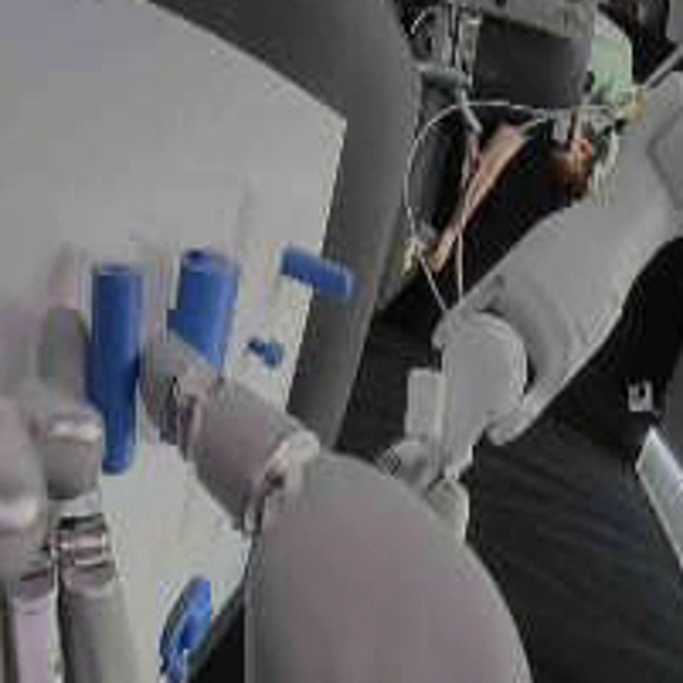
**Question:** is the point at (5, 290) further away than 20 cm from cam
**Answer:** No

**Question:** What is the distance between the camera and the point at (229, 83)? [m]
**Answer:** 0.187

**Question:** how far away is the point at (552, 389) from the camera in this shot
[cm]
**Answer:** 43.1

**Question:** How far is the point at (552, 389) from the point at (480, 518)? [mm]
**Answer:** 1448

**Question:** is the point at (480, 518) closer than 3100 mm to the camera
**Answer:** Yes

